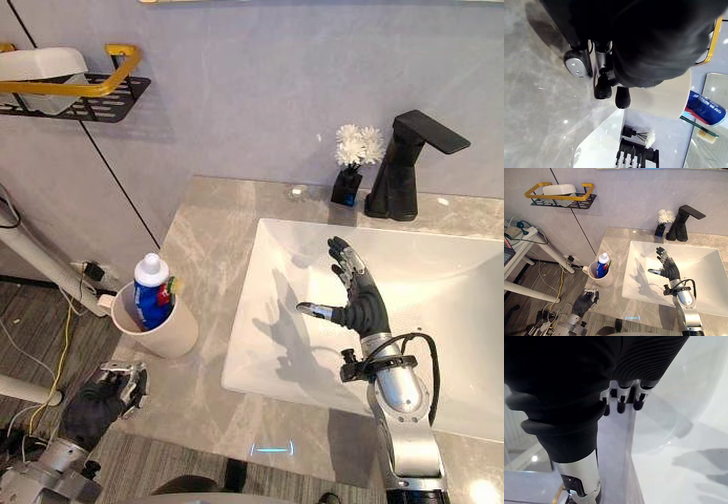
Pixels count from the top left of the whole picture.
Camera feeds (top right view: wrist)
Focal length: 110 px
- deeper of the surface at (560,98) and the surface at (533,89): the surface at (560,98)
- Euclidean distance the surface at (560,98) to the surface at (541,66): 3 centimeters
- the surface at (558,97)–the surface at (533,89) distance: 2 centimeters
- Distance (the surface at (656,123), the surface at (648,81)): 47 centimeters
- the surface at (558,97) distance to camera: 8 centimeters
